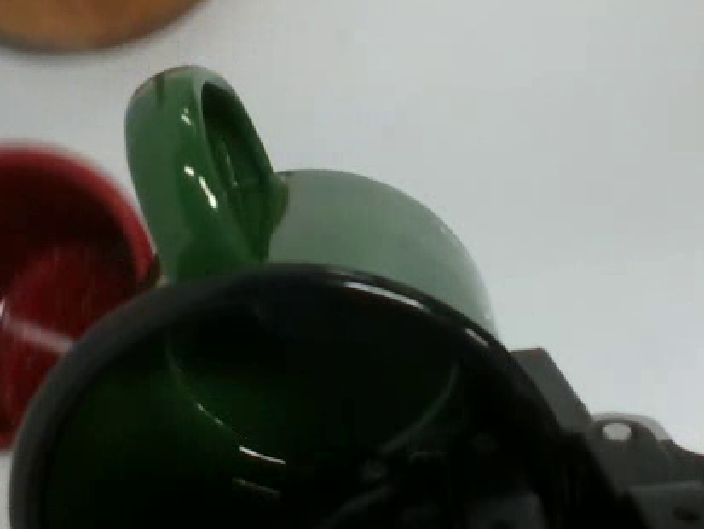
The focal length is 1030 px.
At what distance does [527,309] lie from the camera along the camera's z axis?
39.0 cm

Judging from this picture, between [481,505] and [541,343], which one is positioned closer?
[481,505]

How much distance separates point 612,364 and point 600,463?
249mm

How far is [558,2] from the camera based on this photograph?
42.8cm

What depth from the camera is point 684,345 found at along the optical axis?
0.383 metres

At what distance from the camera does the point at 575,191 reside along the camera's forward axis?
1.321ft

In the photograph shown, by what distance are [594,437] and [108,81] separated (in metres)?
0.331

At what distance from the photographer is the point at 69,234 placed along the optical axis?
1.244 feet

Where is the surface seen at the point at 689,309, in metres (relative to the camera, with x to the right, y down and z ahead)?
(0.125, 0.017, 0.386)

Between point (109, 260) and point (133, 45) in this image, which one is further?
point (133, 45)

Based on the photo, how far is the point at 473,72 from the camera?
42.1 cm

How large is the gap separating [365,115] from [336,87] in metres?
0.017

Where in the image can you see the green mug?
(357, 255)

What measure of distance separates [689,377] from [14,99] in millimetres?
292

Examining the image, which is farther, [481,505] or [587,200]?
[587,200]

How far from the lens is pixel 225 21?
436 millimetres

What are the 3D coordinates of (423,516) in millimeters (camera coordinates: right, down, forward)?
(10, 35, 142)

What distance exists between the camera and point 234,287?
0.146m
